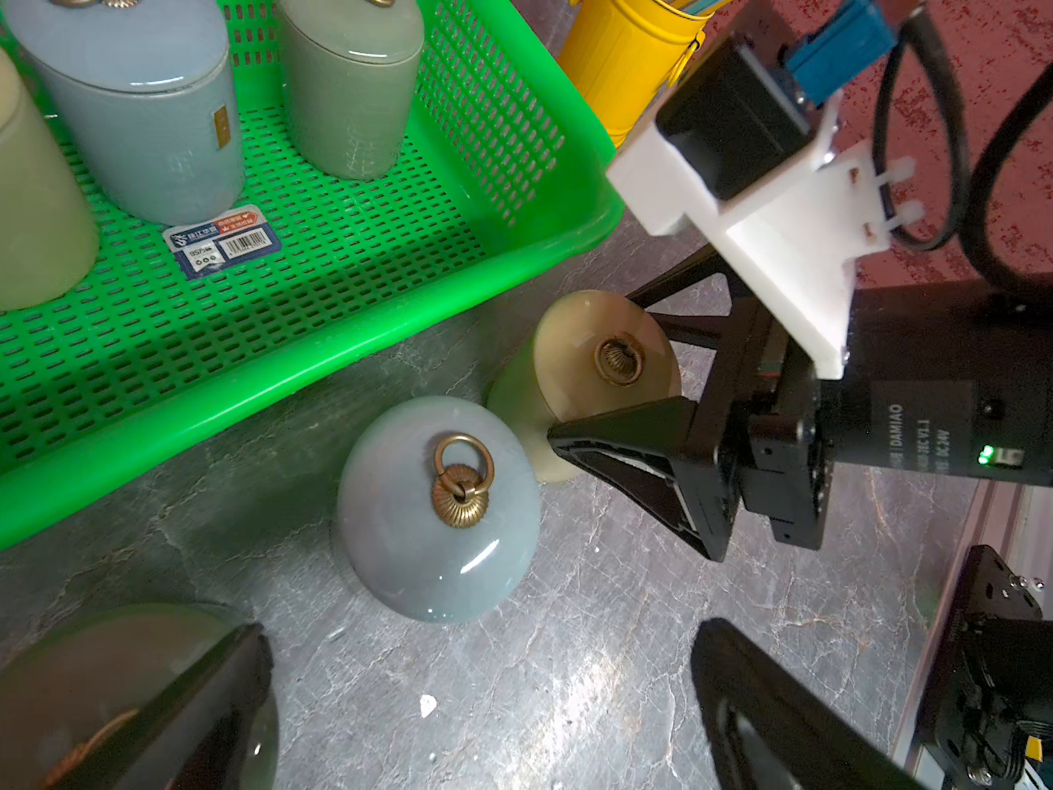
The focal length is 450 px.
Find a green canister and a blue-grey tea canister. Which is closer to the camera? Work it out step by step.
Green canister: at (351, 45), depth: about 23.2 cm
Blue-grey tea canister: at (132, 61), depth: about 18.3 cm
Compare the depths: 18.3 < 23.2
Closer: blue-grey tea canister
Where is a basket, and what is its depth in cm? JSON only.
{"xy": [22, 409], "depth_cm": 20.1}
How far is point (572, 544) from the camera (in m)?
0.27
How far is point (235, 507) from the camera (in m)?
0.22
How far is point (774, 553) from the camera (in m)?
0.32
